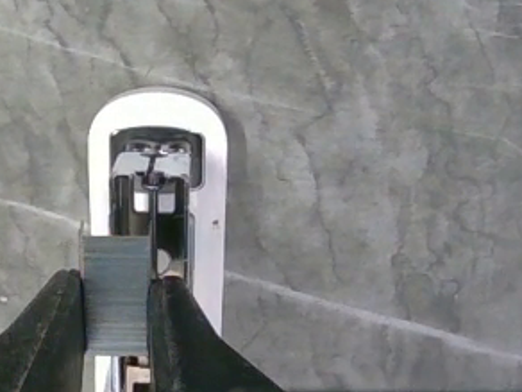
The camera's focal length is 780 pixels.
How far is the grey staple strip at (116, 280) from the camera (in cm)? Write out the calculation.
Real span ≈ 2.2 cm
Opposite edges: (116, 237), (116, 355)
Span in pixels = 355 - 237 = 118 px
Depth = focal length · real span / span in pixels = 780 · 2.2 / 118 = 14.5 cm
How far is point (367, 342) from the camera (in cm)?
18.7
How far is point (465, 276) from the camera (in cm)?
17.9
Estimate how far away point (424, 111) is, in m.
0.17
